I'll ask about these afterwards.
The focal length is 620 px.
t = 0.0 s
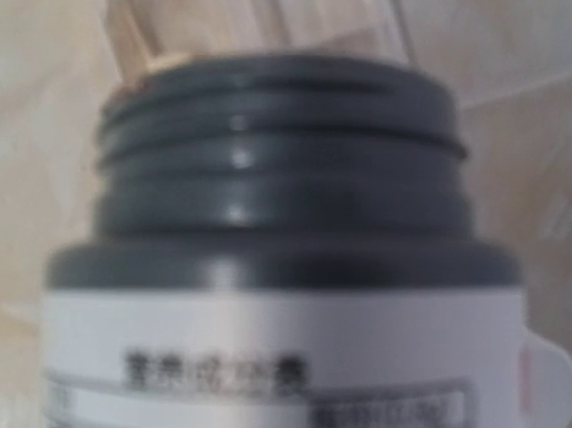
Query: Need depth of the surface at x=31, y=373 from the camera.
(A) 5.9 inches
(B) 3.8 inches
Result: (A) 5.9 inches
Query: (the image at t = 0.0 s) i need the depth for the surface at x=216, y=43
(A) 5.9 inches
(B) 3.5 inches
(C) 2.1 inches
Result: (A) 5.9 inches
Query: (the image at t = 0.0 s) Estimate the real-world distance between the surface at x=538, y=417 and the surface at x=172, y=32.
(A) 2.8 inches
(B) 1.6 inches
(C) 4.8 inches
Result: (C) 4.8 inches
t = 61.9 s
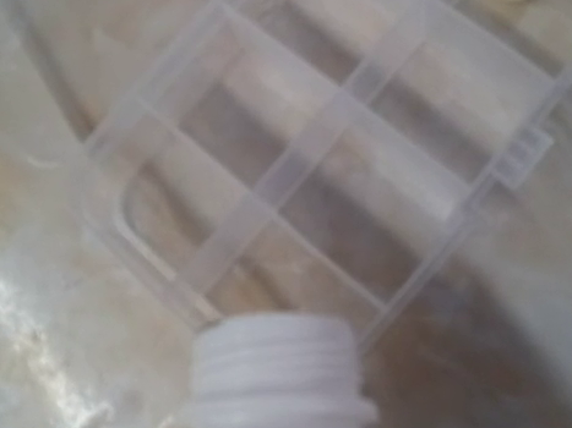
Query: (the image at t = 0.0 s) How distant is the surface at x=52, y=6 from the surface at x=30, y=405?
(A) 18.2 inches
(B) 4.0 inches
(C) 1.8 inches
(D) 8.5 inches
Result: (B) 4.0 inches
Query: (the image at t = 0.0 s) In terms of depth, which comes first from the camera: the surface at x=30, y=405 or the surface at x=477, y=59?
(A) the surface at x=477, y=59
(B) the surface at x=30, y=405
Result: (B) the surface at x=30, y=405
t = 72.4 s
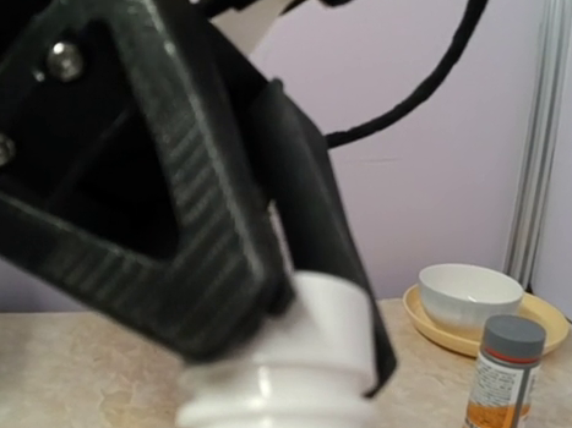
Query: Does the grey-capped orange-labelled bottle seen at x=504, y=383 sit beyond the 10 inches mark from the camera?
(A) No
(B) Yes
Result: (B) Yes
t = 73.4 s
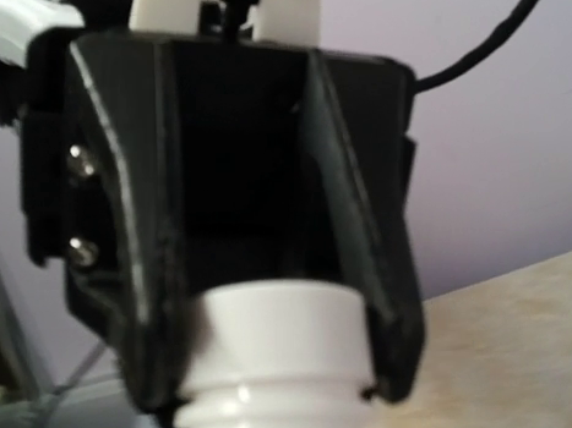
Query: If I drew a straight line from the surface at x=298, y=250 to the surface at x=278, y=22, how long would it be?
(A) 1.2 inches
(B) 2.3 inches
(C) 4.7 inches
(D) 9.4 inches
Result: (B) 2.3 inches
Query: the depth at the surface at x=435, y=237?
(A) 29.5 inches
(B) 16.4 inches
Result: (A) 29.5 inches
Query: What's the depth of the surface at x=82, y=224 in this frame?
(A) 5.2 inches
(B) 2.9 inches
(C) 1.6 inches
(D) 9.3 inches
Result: (A) 5.2 inches
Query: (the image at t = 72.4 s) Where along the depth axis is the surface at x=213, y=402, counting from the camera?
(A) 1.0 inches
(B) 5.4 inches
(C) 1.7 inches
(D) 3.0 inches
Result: (D) 3.0 inches
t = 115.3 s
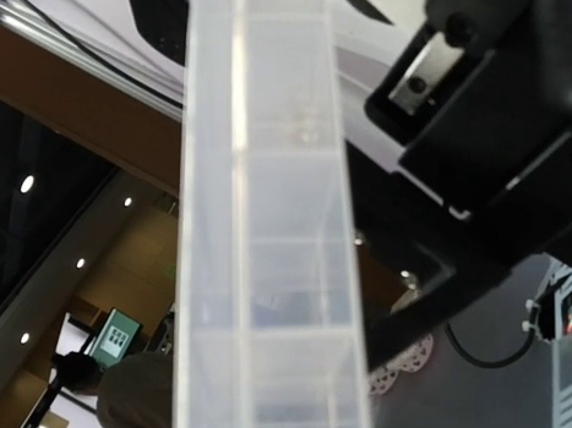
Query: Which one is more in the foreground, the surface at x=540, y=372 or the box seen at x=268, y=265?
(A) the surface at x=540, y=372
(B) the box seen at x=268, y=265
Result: (B) the box seen at x=268, y=265
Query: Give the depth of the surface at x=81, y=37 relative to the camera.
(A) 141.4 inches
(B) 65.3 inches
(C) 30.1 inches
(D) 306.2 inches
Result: (C) 30.1 inches
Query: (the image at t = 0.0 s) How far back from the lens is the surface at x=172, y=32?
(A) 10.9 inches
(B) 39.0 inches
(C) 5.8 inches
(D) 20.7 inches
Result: (C) 5.8 inches
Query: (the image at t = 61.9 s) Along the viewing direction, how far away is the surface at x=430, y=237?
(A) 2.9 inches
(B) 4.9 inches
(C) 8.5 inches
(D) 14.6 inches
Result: (B) 4.9 inches
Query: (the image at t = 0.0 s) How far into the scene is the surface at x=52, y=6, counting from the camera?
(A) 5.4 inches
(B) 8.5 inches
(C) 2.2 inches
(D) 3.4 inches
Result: (A) 5.4 inches
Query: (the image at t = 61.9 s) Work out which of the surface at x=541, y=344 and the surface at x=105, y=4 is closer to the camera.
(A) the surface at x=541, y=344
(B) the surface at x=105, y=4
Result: (A) the surface at x=541, y=344
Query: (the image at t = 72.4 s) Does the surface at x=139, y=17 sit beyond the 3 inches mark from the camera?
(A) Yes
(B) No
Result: (A) Yes
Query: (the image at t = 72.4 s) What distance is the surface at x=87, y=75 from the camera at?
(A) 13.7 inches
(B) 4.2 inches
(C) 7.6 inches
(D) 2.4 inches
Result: (B) 4.2 inches
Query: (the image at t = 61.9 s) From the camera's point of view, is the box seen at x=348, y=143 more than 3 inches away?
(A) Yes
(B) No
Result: (A) Yes
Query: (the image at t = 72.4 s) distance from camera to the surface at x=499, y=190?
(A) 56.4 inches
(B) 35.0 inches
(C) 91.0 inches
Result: (B) 35.0 inches
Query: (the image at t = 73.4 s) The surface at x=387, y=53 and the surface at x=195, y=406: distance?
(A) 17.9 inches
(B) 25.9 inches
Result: (B) 25.9 inches
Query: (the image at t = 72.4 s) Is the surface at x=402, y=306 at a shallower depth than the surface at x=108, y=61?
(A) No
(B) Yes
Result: (A) No
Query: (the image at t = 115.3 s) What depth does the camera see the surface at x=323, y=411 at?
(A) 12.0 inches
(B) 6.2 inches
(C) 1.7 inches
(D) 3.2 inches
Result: (D) 3.2 inches
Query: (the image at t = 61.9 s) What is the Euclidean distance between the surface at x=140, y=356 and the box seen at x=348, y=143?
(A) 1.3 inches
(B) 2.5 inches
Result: (B) 2.5 inches
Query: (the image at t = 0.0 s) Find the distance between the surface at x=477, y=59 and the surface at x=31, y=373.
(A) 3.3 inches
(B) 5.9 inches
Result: (B) 5.9 inches
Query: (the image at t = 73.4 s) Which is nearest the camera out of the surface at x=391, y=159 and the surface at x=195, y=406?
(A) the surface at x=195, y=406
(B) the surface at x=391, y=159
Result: (A) the surface at x=195, y=406
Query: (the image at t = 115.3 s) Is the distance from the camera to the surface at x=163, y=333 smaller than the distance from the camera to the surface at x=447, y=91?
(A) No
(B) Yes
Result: (A) No
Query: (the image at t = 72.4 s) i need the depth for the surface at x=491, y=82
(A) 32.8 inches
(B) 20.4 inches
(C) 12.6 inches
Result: (A) 32.8 inches
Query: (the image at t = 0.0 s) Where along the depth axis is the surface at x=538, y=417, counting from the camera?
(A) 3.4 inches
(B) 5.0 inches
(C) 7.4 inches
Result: (B) 5.0 inches
